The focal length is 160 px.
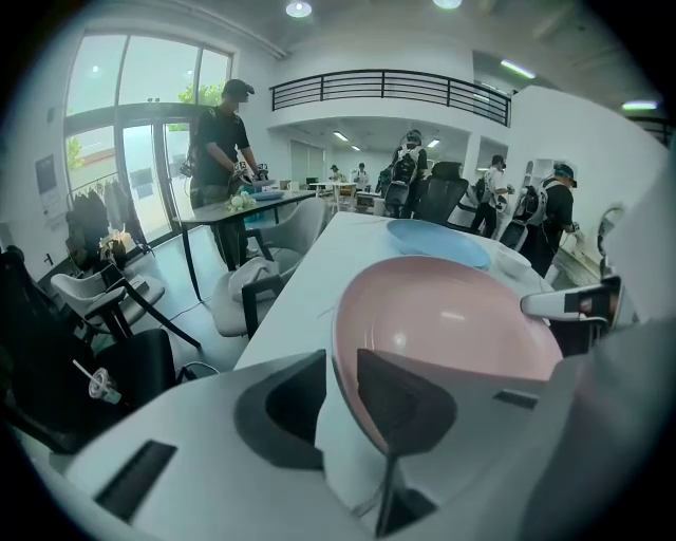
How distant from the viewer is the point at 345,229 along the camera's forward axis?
0.41 meters

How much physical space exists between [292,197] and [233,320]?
966 mm

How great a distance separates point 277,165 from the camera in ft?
14.04

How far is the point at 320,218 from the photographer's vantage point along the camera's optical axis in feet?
1.79

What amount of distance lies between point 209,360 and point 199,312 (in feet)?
1.68

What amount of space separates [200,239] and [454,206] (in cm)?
362.7

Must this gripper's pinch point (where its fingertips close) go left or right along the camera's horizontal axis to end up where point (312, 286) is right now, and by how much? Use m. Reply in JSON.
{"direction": "left", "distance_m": 0.044}

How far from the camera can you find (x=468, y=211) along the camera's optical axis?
2481mm

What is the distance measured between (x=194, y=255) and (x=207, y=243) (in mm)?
398

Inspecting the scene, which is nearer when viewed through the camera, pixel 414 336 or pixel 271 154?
pixel 414 336

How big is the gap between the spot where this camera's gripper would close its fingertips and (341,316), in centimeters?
2.4

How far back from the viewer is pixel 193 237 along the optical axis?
2391mm

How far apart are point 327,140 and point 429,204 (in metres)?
5.47

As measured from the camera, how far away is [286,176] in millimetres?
4880

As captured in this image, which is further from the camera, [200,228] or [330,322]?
[200,228]

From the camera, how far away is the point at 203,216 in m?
0.69

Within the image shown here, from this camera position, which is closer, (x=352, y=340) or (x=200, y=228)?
(x=352, y=340)

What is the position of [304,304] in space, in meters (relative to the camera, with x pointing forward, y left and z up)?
(0.191, 0.041, -0.040)

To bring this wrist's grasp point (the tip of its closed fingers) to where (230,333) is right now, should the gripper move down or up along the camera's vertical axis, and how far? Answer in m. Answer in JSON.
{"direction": "down", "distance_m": 0.156}

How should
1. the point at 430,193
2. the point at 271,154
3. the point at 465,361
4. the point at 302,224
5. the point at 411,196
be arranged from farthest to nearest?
the point at 271,154 > the point at 411,196 > the point at 430,193 > the point at 302,224 > the point at 465,361

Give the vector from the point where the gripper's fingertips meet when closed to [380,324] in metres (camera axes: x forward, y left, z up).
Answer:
(0.033, -0.032, 0.004)

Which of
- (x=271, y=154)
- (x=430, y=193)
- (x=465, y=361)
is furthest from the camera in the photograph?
(x=271, y=154)

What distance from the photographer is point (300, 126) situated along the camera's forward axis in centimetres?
369.0

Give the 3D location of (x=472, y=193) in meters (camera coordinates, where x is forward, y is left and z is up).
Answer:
(2.256, -2.502, 1.461)

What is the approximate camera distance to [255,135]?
314.7 cm

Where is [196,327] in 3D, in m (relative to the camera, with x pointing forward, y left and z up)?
(0.918, 1.044, -0.406)

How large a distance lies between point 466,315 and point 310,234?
613 mm
